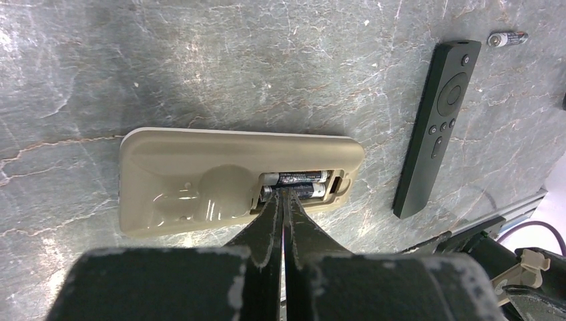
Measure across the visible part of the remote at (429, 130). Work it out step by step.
Real span ~ 14.9 cm
Opposite edges: (401, 218), (460, 40)
Span in the image = sqrt((460 - 401)**2 + (218 - 40)**2) = 188 px
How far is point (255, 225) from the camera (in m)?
0.099
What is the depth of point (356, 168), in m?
0.173
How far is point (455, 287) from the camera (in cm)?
3.2
